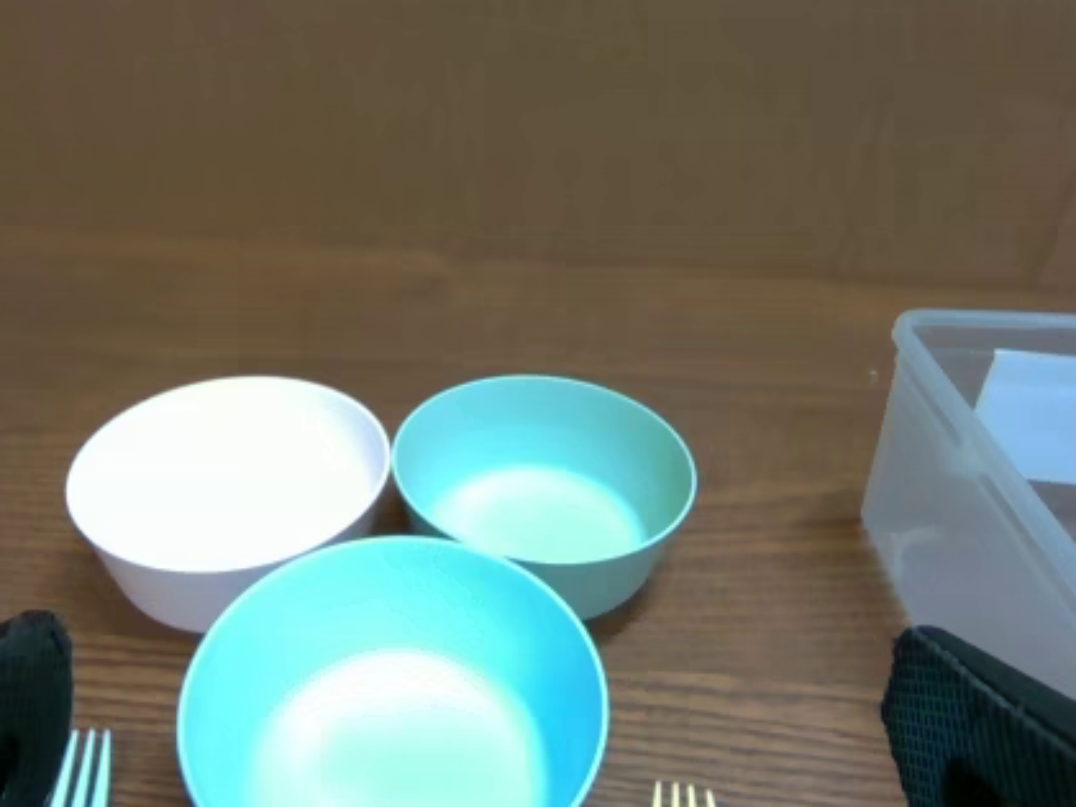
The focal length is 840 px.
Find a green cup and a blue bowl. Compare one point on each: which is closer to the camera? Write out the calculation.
Green cup: at (544, 470), depth ≈ 38.7 cm
Blue bowl: at (395, 695), depth ≈ 27.9 cm
Compare the depths: 27.9 < 38.7
Answer: blue bowl
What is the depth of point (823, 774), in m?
0.268
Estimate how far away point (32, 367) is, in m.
0.462
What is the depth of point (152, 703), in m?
0.280
